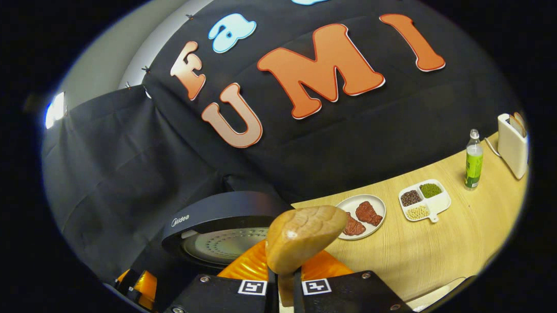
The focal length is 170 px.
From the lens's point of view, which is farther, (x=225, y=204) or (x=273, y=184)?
(x=273, y=184)

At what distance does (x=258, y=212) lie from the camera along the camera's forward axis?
0.150 m

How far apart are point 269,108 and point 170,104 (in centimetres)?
66.4

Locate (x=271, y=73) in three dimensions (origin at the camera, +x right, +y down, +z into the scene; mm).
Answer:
(-28, -354, 539)

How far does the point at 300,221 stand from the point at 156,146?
3.345ft

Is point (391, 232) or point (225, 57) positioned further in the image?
point (225, 57)

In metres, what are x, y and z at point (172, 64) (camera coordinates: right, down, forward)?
(-0.605, -0.604, 0.637)

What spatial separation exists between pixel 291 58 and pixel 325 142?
39.2cm

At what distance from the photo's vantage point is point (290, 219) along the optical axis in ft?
0.273

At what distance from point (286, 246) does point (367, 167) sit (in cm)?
67.0

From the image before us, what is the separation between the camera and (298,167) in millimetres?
753

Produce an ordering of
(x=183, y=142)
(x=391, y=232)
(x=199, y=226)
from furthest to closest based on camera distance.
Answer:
(x=183, y=142), (x=391, y=232), (x=199, y=226)

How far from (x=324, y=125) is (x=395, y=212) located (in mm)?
449

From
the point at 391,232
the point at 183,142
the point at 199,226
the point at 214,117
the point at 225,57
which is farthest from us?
the point at 183,142

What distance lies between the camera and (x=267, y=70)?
1.760 feet

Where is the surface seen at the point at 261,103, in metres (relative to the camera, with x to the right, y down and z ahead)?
(-0.069, -0.246, 0.629)

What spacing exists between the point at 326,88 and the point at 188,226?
0.571 meters

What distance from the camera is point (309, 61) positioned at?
464 millimetres

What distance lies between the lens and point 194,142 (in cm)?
91.1

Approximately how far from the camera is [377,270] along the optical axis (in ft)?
0.876

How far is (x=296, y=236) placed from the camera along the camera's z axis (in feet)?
0.238

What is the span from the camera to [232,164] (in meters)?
0.973
